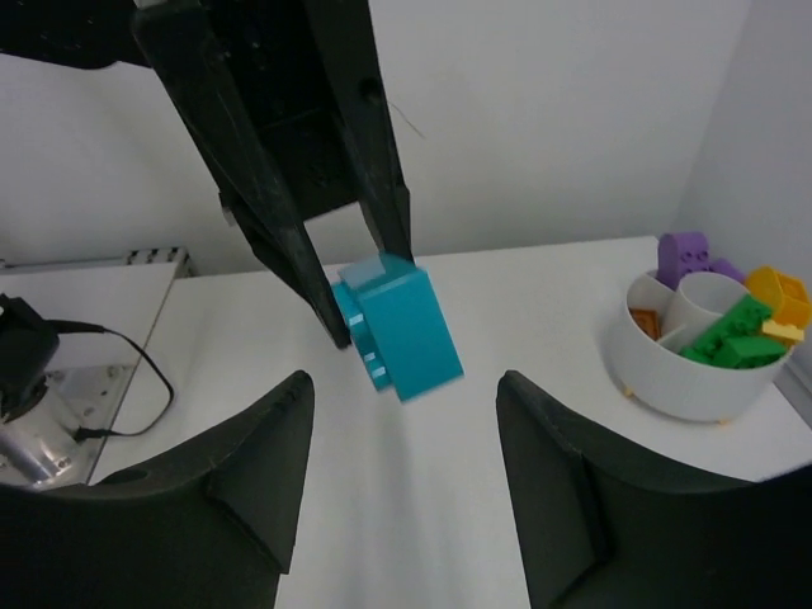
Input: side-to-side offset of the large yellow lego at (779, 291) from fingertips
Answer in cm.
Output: Maybe 32.5 cm to the right.
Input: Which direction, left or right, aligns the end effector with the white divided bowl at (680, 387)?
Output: My answer: right.
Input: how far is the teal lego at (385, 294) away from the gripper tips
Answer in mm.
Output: Close to 35 mm.
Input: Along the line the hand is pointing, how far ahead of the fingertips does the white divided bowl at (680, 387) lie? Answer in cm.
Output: 16.0 cm along the approach axis.
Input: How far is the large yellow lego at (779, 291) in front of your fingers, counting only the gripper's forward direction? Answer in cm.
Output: That'd be 21.4 cm.
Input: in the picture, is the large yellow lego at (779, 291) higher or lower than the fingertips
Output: The large yellow lego at (779, 291) is higher in the picture.
